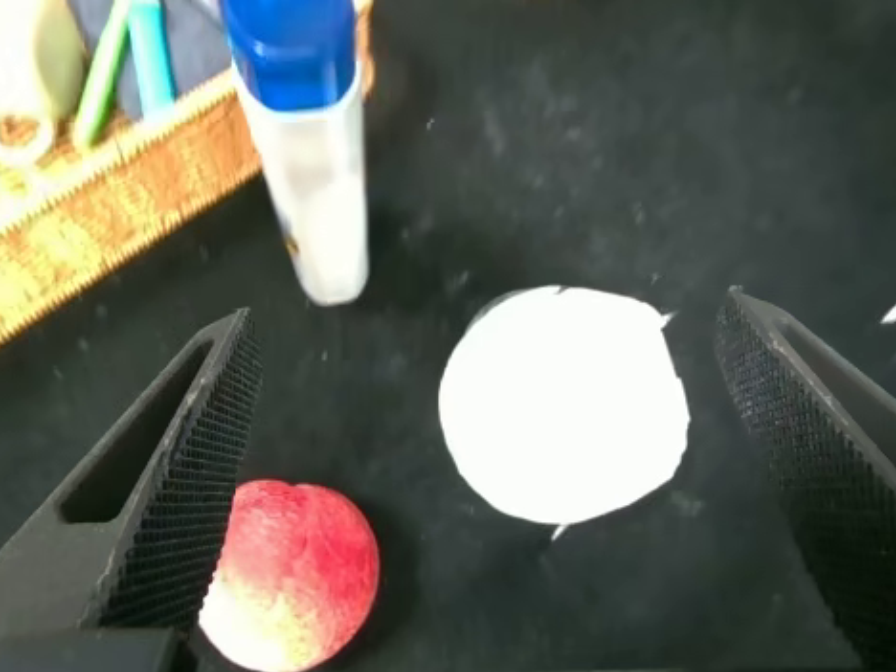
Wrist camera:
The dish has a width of 11 cm.
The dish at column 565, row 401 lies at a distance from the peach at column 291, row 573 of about 13 cm.
